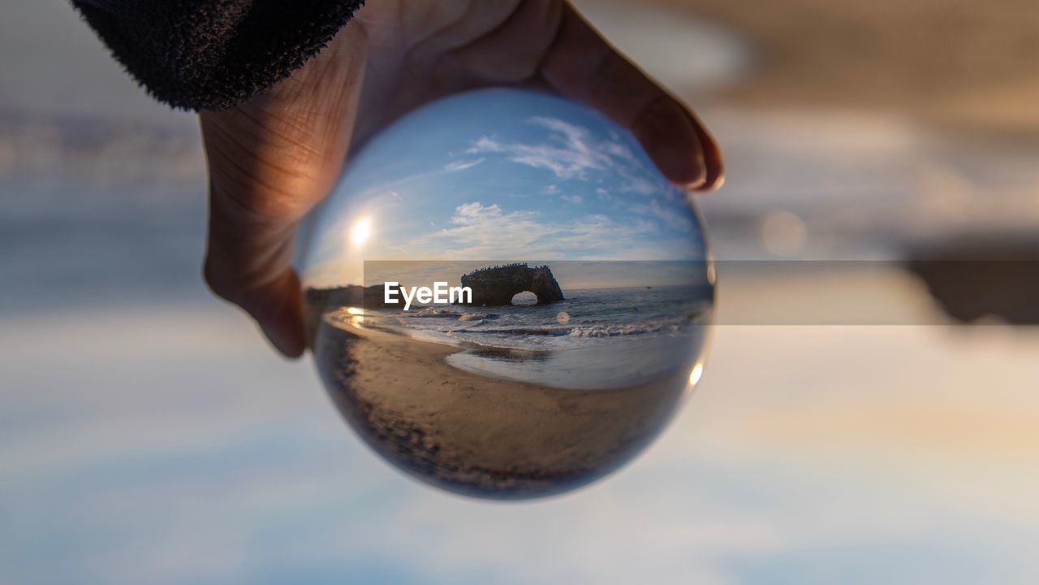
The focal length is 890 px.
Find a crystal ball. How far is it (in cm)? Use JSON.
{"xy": [507, 295], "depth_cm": 16.2}
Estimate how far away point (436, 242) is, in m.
0.164
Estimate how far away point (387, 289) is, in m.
0.168
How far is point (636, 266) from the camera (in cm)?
17.1
